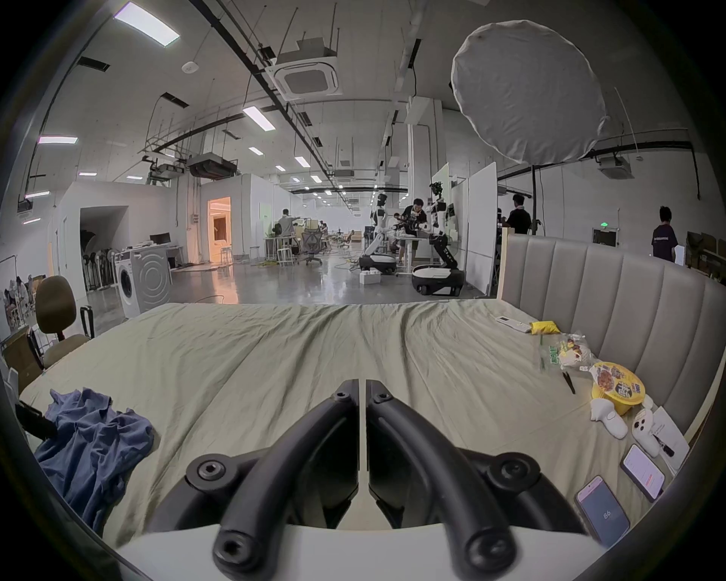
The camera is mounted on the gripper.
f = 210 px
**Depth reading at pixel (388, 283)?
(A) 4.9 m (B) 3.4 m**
(B) 3.4 m

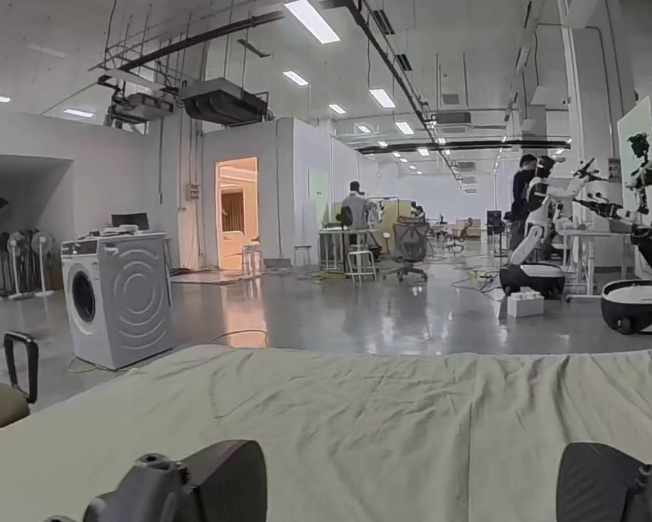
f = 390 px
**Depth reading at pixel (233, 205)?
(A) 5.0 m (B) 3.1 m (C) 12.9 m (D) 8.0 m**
(D) 8.0 m

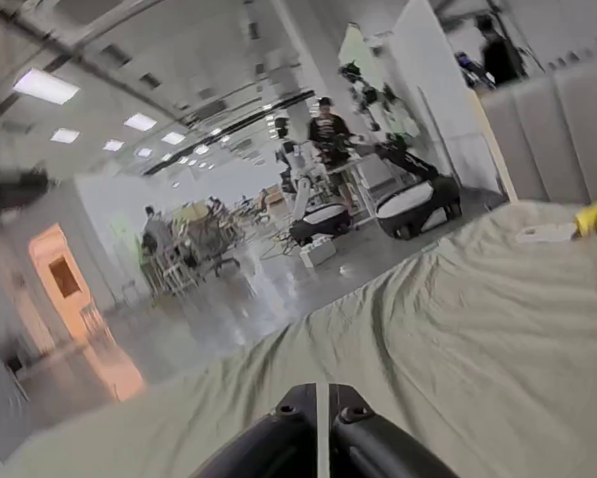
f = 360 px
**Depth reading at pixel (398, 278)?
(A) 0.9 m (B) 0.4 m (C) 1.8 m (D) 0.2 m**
(A) 0.9 m

